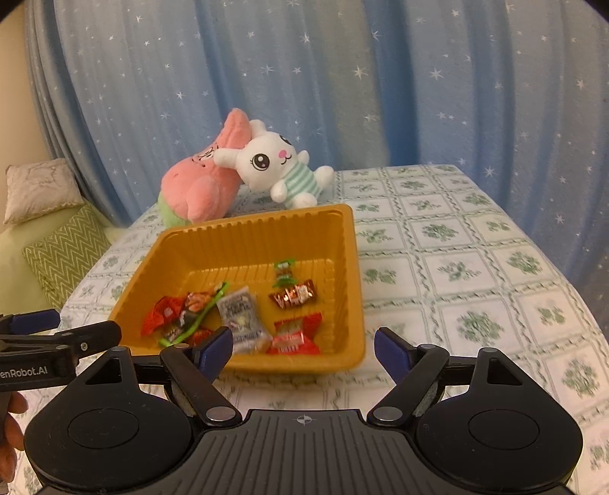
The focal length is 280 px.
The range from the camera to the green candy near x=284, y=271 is 34.5 cm.
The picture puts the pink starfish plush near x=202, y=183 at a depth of 42.3 cm.
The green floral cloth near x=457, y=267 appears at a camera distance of 31.9 cm.
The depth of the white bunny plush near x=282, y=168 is 44.8 cm.
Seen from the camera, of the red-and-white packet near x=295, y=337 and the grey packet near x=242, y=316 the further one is the grey packet.
